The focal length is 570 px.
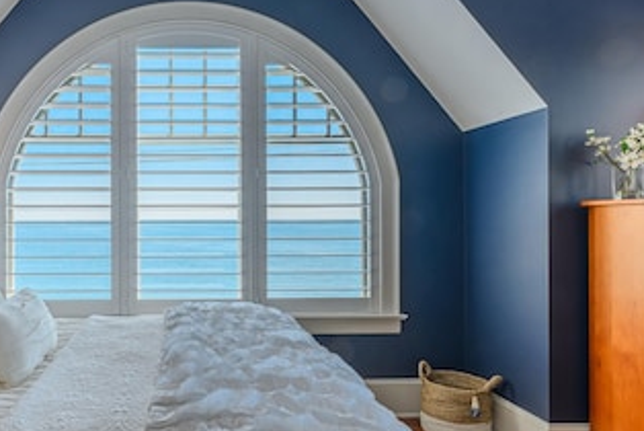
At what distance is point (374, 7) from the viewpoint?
338 cm

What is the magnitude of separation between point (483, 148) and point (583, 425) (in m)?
1.46

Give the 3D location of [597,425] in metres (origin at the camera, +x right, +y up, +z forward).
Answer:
(1.19, -0.95, 2.92)

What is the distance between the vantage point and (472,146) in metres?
3.55

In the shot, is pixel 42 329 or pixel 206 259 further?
pixel 206 259

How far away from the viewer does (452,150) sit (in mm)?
3621

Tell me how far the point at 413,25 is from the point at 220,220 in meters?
1.50

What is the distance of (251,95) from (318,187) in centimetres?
68

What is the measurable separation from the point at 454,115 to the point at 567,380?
1.54 meters

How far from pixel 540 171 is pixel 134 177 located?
2.10 m

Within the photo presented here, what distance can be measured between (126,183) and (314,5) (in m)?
1.54

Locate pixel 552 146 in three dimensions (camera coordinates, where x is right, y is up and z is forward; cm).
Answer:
(101, 32, 292)

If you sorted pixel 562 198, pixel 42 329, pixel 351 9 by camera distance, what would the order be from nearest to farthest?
pixel 42 329
pixel 562 198
pixel 351 9

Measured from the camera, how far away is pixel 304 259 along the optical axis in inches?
135

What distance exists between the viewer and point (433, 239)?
11.7 feet

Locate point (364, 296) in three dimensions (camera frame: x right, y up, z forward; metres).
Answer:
(0.21, -0.48, 3.52)

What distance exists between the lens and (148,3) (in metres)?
3.17

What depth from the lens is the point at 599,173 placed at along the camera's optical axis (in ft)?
9.78

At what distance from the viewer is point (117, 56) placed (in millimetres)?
3184

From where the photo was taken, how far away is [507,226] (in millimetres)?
3205

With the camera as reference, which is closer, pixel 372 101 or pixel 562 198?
pixel 562 198

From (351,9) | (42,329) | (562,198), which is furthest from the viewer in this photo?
(351,9)

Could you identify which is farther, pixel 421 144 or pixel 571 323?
pixel 421 144
